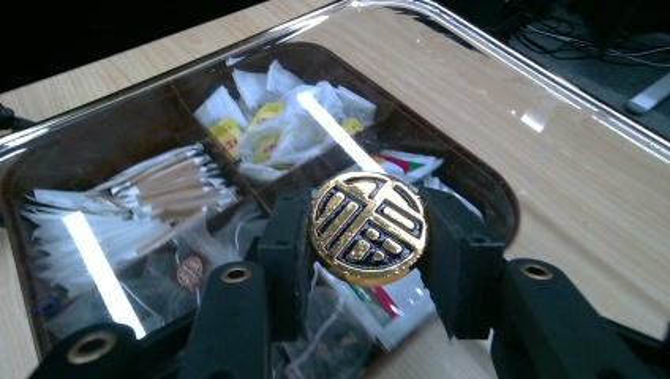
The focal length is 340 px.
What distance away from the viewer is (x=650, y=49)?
154.6 cm

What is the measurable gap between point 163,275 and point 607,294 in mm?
287

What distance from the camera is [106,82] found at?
379 mm

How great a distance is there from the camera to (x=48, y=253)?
200mm

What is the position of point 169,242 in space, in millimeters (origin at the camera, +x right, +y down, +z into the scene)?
(-96, 31, 200)

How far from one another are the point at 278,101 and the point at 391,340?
0.20 meters

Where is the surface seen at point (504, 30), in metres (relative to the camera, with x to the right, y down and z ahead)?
(0.771, -0.718, 1.545)

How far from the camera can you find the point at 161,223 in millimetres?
207

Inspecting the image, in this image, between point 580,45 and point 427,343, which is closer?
point 427,343

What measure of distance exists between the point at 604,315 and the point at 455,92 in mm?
237

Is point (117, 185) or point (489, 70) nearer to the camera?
point (117, 185)

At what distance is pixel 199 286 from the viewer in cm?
17.7

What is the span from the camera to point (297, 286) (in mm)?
72

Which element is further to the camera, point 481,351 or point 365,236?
point 481,351

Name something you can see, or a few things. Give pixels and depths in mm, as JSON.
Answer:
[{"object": "lid", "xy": [555, 142], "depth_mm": 318}, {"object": "knob", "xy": [367, 229], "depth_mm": 92}]

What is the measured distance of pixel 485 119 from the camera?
339mm

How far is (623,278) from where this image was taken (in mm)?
240

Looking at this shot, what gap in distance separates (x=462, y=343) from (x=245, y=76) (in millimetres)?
265
